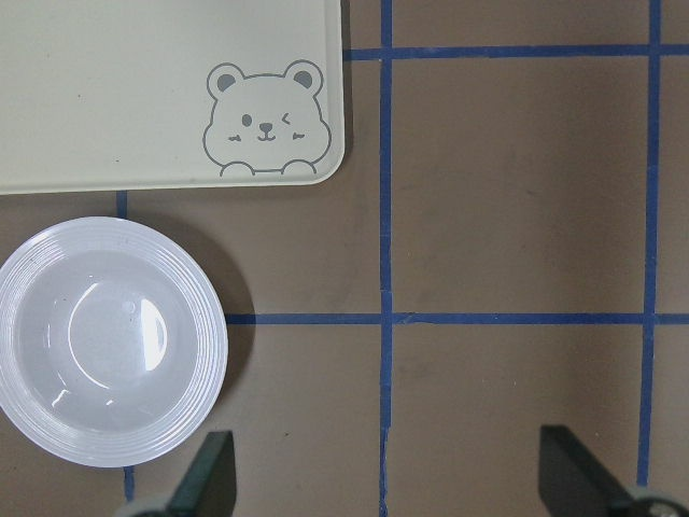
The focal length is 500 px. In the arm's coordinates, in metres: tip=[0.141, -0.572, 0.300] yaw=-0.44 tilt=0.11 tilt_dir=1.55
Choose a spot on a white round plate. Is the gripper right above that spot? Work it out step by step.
White round plate: at (113, 331)
Spot straight below the gripper: (375, 322)
Offset right in the picture ≈ -0.243 m
Offset up in the picture ≈ -0.005 m
Picture right, in the arm's axes = (cos(yaw), sin(yaw)) = (cos(-0.44), sin(-0.44)) = (0.905, -0.426)
Picture up, in the arm's axes = (-sin(yaw), cos(yaw)) = (0.426, 0.905)
Move = offset right * picture right + offset up * picture up = -0.243 * (0.905, -0.426) + (-0.005) * (0.426, 0.905) = (-0.222, 0.099) m
Goal = tip + move = (0.141, -0.572) + (-0.222, 0.099) = (-0.081, -0.473) m
Distance to move = sqrt((-0.222)^2 + 0.099^2) = 0.243 m
Lined up (within 0.02 m)? 0.243 >= 0.02, so no
